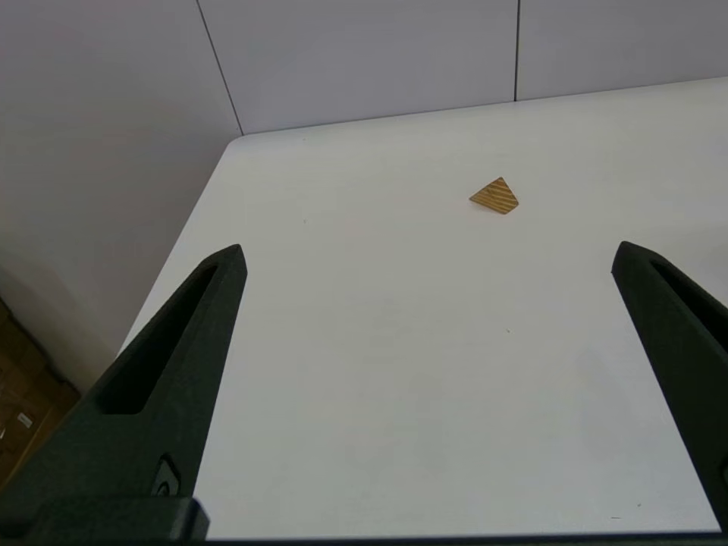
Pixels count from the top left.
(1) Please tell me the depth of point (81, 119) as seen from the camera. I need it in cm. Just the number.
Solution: 73.6
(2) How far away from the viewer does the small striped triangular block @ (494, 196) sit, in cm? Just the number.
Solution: 50.8
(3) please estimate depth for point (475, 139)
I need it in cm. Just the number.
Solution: 62.3
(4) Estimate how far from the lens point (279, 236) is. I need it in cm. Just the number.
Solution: 51.9
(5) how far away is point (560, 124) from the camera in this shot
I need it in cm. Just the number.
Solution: 61.7
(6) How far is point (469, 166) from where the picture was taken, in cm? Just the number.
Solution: 56.9
